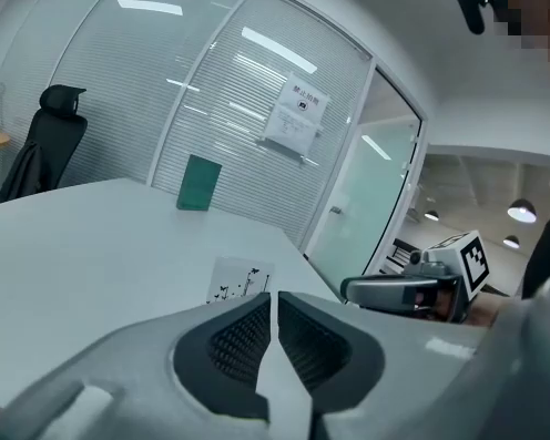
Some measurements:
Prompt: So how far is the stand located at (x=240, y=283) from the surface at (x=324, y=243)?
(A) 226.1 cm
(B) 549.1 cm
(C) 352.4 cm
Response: A

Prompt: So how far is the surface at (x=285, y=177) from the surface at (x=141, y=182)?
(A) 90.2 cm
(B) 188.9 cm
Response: A

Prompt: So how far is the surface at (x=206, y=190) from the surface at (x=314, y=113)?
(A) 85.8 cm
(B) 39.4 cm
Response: A

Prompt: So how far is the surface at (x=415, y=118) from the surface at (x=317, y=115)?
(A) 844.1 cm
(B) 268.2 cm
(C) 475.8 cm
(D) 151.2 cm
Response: D

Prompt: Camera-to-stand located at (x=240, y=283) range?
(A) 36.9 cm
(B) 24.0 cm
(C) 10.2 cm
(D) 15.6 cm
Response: B

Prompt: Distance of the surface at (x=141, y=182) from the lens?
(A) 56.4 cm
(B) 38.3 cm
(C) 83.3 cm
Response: C

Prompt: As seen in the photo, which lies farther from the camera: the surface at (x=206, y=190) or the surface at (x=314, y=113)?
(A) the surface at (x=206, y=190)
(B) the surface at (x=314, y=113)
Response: B

